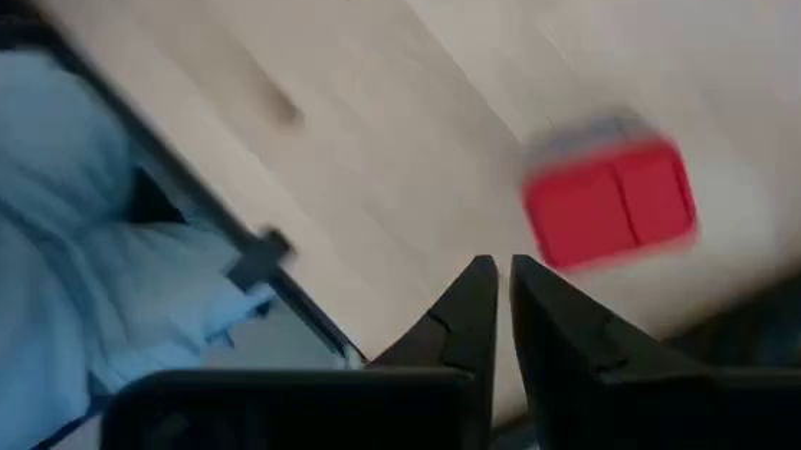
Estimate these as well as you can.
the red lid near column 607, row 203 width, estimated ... 4.2 centimetres
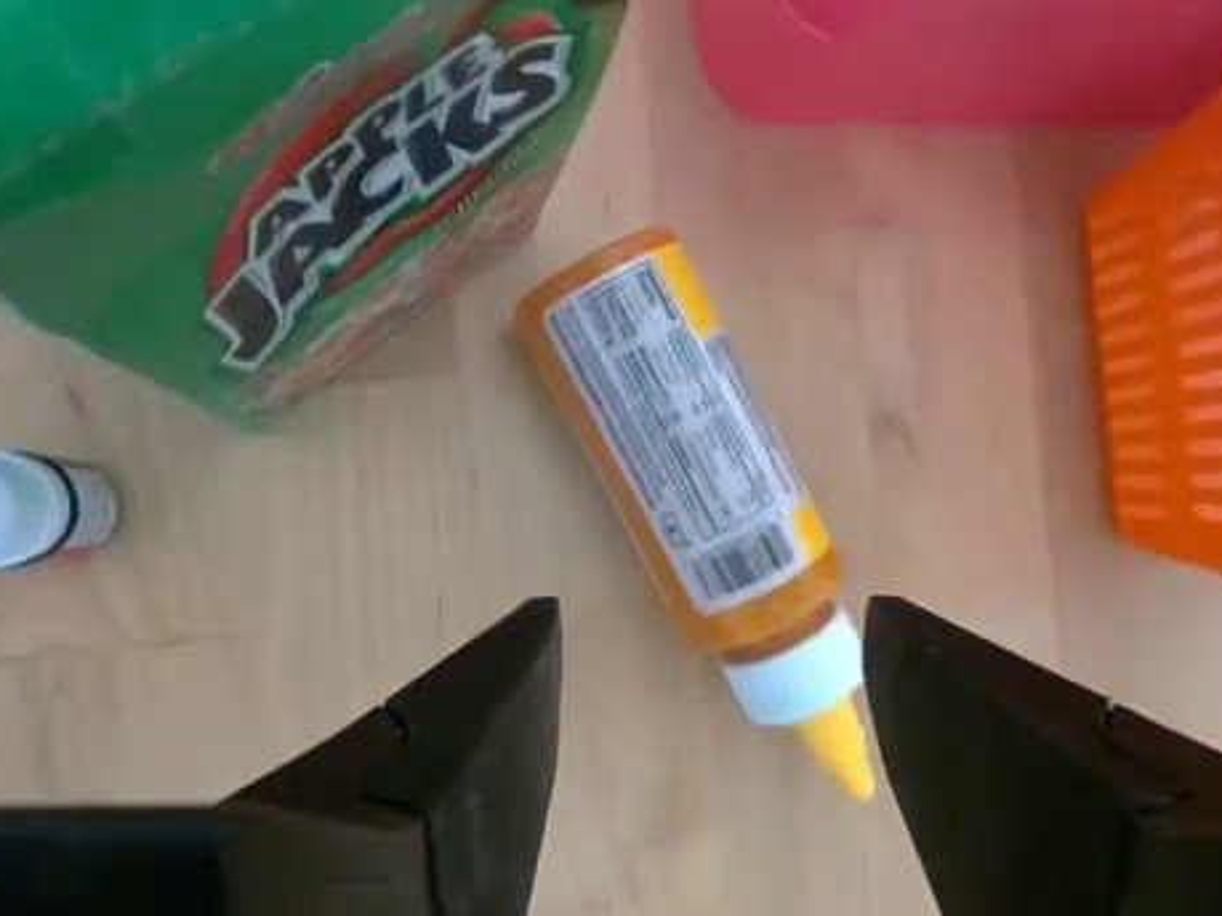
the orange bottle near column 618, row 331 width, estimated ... 3.3 centimetres
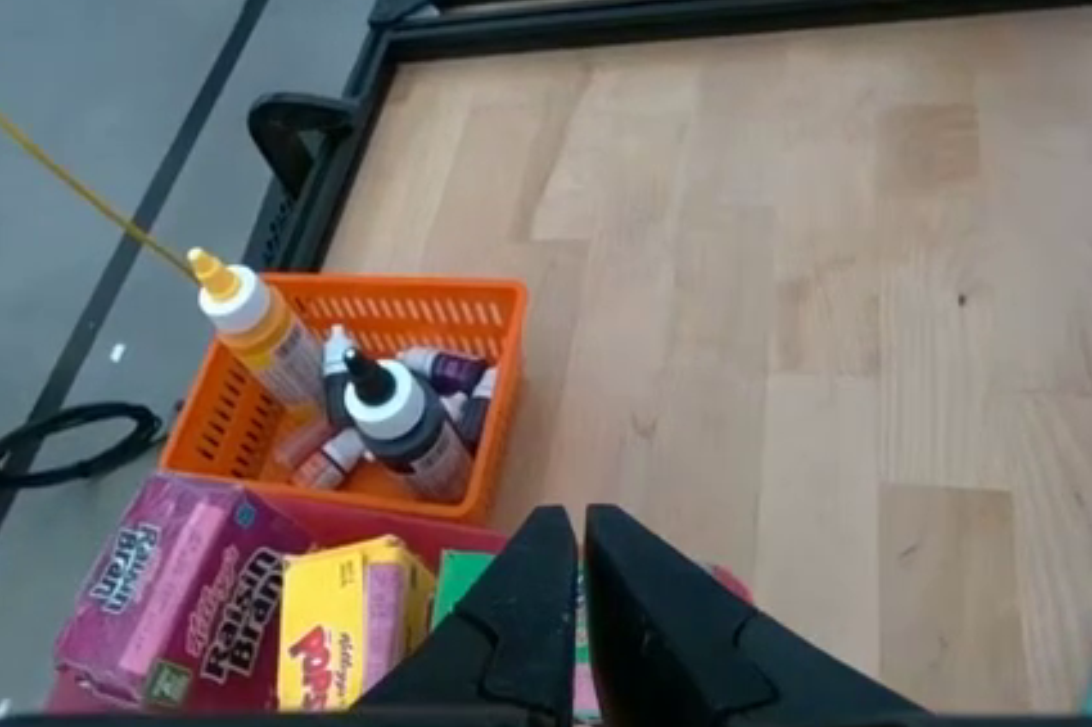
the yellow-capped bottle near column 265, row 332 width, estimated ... 3.1 centimetres
